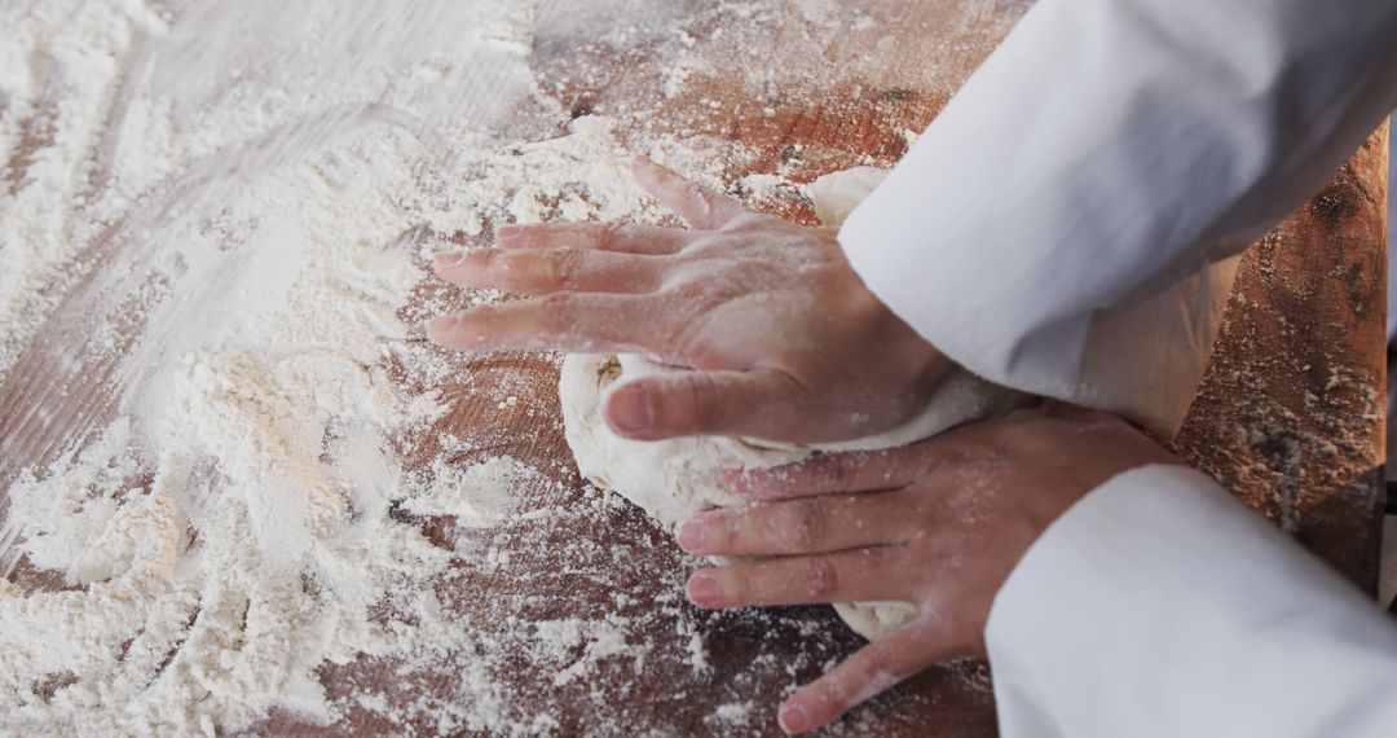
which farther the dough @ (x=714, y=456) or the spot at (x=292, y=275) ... spot at (x=292, y=275)
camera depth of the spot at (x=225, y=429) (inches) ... 21.1
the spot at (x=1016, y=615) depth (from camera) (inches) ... 16.3
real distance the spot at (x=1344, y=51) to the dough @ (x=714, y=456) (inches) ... 9.6
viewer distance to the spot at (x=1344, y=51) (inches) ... 16.4
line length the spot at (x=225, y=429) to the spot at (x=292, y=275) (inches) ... 3.3
